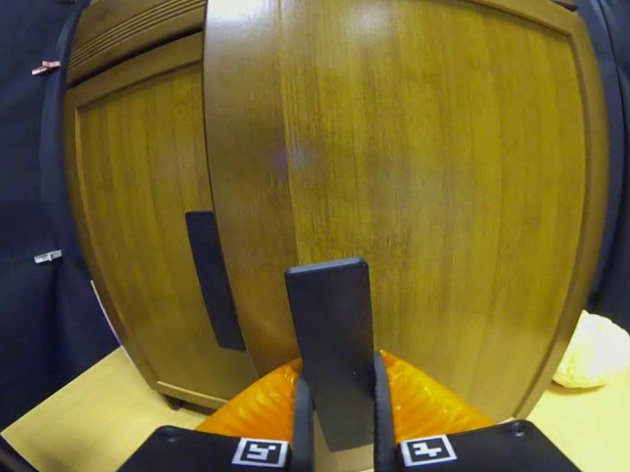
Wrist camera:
Depth estimate for the spot at pixel (508, 60), please. Report lengths in inches. A rough figure will do. Don't use digits. Answer: Five inches
How far away does the spot at pixel (350, 251) sit from the point where this was shot in inches? A rough figure will do. Don't use digits. Answer: Six inches
From the camera's point of view, how much farther is the spot at pixel (437, 356) than the spot at pixel (273, 57) in inches? A rough figure will do. Don't use digits. Answer: Three inches
